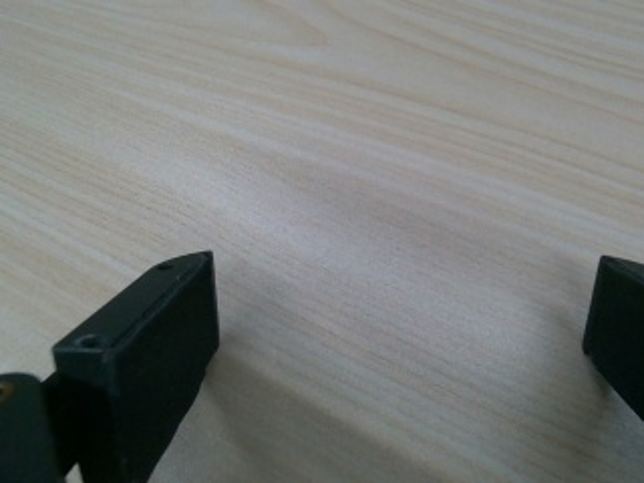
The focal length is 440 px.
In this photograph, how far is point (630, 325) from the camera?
7.2 centimetres

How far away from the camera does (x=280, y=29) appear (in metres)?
0.156

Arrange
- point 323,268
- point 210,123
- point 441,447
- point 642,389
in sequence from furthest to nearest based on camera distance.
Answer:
point 210,123 > point 323,268 > point 441,447 > point 642,389

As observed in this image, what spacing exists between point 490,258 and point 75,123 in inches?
5.07

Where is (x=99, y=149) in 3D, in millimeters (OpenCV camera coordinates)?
(-65, -27, 134)

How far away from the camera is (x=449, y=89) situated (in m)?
0.137

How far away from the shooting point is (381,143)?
0.129 metres

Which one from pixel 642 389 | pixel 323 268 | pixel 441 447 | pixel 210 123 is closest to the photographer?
pixel 642 389

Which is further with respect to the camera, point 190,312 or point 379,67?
point 379,67

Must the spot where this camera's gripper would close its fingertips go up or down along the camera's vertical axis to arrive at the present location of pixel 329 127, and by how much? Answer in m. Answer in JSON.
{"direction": "up", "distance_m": 0.041}

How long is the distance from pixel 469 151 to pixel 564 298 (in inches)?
1.93

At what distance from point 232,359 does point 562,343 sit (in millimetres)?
77

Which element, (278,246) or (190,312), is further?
(278,246)

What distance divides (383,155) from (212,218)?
5.1 cm

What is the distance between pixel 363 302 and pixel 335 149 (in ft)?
0.157

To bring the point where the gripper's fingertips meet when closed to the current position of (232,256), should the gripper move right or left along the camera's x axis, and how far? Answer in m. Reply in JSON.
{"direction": "left", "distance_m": 0.041}

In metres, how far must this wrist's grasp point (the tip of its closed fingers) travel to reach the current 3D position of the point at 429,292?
0.012

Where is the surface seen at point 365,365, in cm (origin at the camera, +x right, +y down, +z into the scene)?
(1.0, 2.8, 9.9)

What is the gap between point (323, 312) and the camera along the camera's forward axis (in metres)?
0.106

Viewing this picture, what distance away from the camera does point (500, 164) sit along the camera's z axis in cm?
12.2

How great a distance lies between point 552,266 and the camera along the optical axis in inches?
4.20

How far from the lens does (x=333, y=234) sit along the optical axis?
11.5 centimetres

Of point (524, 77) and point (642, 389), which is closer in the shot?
point (642, 389)

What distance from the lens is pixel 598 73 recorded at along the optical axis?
5.39 inches

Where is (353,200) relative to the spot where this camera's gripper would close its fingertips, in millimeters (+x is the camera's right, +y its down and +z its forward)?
(-9, -18, 9)

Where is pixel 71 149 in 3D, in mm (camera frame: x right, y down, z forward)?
(-74, -27, 135)

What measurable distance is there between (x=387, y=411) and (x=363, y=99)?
9.2 centimetres
